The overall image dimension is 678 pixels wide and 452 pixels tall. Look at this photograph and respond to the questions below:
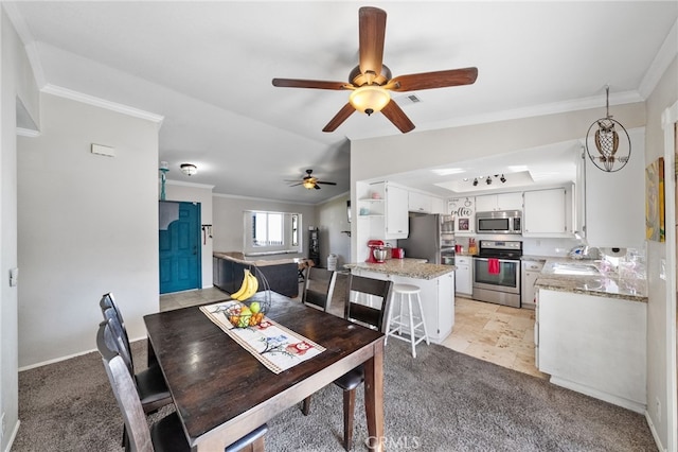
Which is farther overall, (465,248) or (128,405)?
(465,248)

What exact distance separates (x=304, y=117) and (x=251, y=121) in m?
0.84

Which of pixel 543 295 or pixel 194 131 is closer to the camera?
pixel 543 295

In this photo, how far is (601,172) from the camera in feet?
6.90

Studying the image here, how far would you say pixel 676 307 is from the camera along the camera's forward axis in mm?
1389

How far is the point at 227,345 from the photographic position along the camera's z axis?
4.53 feet

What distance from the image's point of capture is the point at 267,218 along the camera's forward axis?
7934 millimetres

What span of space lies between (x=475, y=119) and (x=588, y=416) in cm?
270

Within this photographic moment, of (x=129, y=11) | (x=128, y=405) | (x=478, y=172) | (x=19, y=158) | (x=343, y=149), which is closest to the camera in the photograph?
(x=128, y=405)

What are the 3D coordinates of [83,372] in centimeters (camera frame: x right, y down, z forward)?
(-238, 136, 238)

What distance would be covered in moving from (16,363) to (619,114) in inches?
191

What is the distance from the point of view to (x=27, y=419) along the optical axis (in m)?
1.79

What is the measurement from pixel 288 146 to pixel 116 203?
2.50 m

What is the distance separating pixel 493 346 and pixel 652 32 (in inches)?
113

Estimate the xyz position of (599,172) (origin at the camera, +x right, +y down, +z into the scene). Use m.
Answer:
(2.15, -0.44, 2.11)

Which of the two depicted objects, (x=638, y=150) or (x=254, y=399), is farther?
(x=638, y=150)

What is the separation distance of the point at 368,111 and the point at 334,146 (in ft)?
8.84

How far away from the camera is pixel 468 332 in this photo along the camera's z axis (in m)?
3.29

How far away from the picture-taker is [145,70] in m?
2.25

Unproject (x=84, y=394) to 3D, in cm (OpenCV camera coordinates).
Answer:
(-207, 136, 208)

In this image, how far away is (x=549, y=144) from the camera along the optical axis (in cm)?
239

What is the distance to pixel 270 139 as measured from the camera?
408 cm

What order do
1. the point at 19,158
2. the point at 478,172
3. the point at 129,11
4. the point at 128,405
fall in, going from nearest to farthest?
1. the point at 128,405
2. the point at 129,11
3. the point at 19,158
4. the point at 478,172
